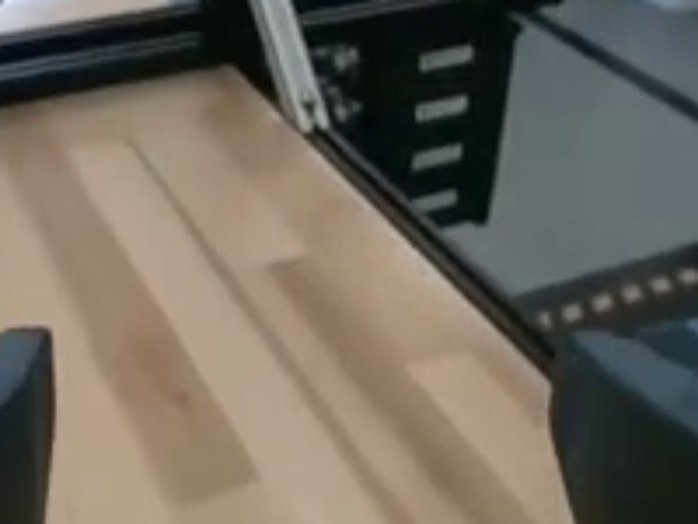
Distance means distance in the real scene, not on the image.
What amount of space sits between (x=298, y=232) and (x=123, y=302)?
0.358ft

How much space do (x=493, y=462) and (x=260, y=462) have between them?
9.6 cm

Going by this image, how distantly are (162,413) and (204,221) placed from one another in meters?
0.15

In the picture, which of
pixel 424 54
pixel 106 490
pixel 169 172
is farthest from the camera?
pixel 424 54

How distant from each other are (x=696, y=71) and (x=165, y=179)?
7.451 feet

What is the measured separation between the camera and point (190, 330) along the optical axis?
0.54 meters

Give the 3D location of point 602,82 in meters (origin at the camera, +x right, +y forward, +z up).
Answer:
(0.558, 2.621, 0.408)

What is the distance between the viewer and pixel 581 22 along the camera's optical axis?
290.8 centimetres

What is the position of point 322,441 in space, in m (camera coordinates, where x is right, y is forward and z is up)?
(-0.013, 0.484, -0.075)

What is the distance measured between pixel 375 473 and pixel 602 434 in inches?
14.91

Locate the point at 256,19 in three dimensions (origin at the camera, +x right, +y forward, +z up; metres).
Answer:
(-0.062, 0.728, 0.158)

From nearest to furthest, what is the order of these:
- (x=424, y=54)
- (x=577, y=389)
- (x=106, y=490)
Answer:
(x=577, y=389)
(x=106, y=490)
(x=424, y=54)

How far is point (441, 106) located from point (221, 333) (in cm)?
39.1

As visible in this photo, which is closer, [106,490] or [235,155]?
[106,490]

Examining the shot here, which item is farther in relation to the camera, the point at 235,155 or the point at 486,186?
the point at 486,186

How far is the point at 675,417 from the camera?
0.289 ft

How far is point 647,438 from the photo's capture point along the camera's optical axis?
9.1 centimetres

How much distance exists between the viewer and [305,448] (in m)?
0.48

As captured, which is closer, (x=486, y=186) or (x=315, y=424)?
(x=315, y=424)

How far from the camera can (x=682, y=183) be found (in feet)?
7.43

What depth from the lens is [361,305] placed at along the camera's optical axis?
56.3cm

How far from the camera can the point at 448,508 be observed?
458 millimetres

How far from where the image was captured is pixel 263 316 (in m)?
0.55
